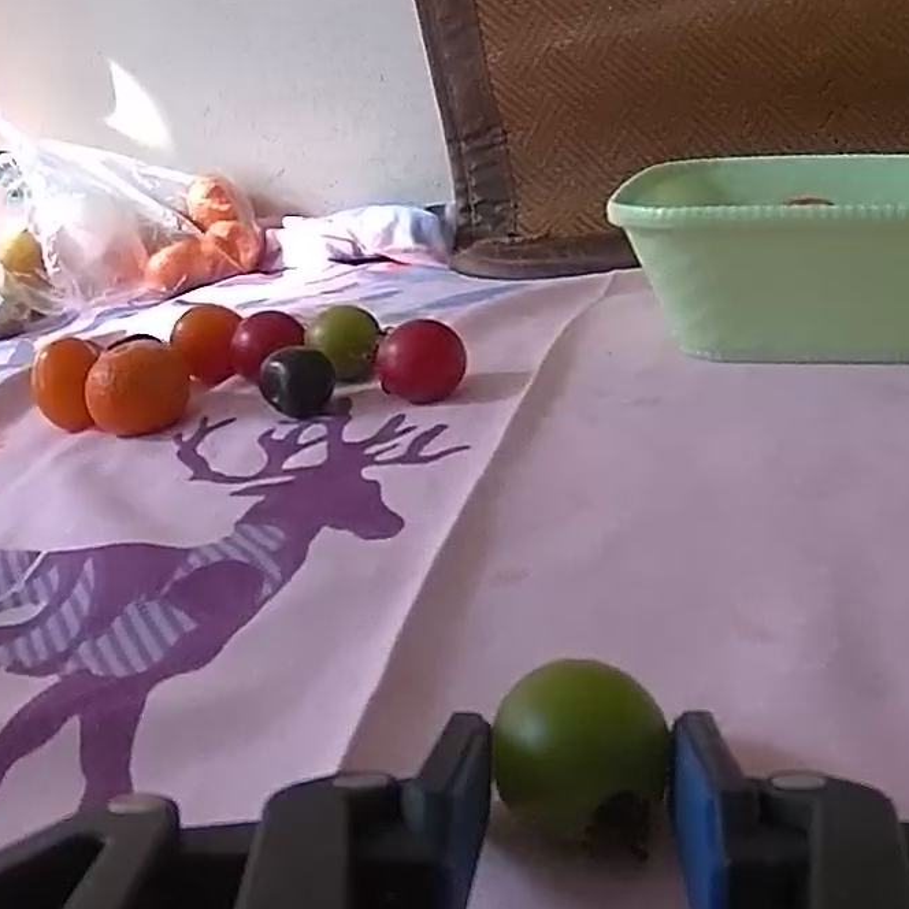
Depth comparison between the green tomato at [579, 739] and the red tomato at [419, 362]: which is farther?
Answer:
the red tomato
Could you tell me the width of the red tomato at [419, 362]? Round it. Don't use digits.
Answer:
three centimetres
If I drew a straight line from the green tomato at [579, 739] to the red tomato at [419, 362], how long would it be? Round it. Don't use digits.
Answer:
twenty-one centimetres
